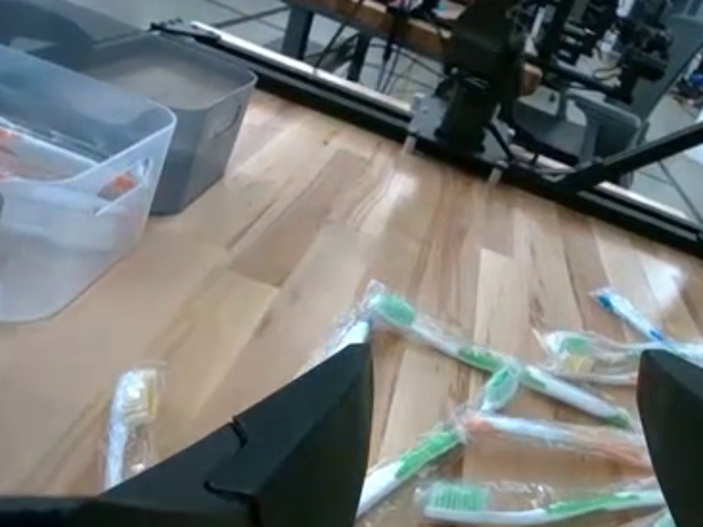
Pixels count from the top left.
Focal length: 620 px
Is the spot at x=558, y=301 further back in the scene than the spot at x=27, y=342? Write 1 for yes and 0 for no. 1
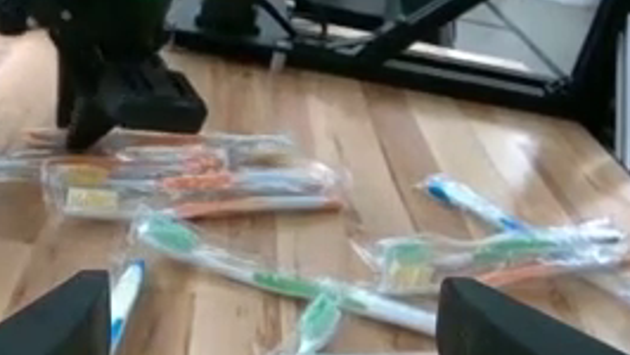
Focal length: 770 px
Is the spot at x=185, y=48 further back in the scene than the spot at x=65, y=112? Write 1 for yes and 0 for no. 1
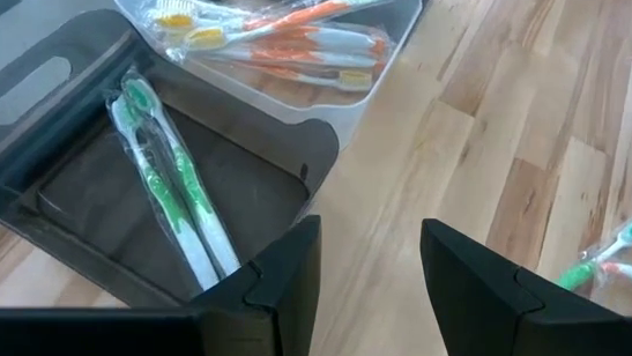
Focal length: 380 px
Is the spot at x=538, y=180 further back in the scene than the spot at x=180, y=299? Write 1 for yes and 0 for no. 1
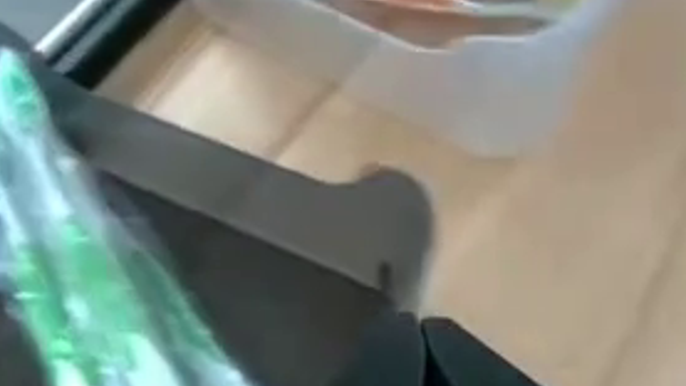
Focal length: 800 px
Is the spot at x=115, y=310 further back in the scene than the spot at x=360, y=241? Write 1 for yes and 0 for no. 0
